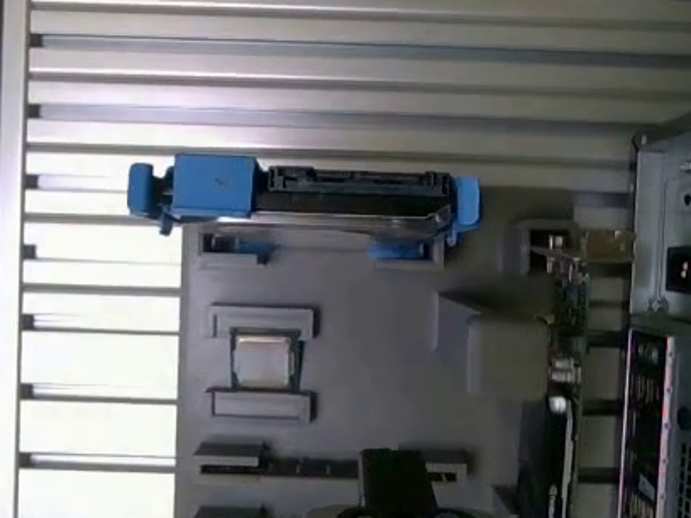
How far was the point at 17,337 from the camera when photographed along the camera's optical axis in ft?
1.23

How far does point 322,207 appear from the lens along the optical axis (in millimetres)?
223

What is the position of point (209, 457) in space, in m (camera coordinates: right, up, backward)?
(-0.071, -0.104, -0.347)

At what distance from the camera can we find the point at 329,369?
37.0 cm

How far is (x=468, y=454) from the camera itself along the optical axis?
371 mm

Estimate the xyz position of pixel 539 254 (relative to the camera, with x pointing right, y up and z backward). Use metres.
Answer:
(0.095, 0.002, -0.330)

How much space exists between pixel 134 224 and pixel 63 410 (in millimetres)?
113

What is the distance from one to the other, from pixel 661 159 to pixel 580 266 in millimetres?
114

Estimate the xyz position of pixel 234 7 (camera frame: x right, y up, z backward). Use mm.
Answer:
(-62, 141, -377)

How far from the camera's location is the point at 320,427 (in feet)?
1.21

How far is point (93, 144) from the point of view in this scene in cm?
37.7

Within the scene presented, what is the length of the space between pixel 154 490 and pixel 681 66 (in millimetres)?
384

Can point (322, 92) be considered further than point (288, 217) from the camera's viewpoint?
Yes

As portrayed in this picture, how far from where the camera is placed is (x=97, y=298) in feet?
1.24

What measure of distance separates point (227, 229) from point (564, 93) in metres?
0.22

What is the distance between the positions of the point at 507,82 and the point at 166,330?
0.24m

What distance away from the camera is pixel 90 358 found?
37.7 centimetres

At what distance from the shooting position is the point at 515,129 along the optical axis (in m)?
0.38

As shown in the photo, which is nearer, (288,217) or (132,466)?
(288,217)

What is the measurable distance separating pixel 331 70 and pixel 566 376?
20.7 centimetres
